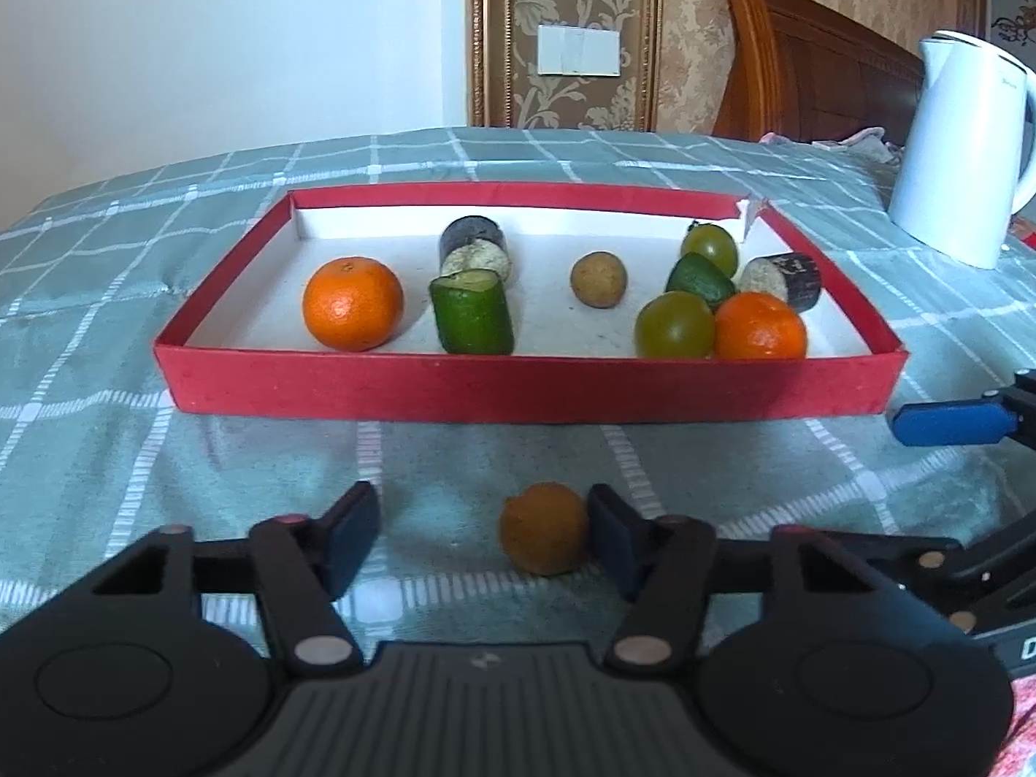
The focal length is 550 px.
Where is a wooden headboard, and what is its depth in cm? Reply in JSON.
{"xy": [809, 76], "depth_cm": 103.0}
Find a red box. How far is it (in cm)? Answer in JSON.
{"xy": [249, 359], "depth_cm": 18.2}
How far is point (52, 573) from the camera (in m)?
0.131
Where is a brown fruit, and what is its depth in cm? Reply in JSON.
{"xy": [545, 521], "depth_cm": 14.2}
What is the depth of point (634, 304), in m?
0.275
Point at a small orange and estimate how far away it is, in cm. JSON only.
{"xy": [354, 300], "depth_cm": 21.8}
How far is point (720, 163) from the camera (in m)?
0.545
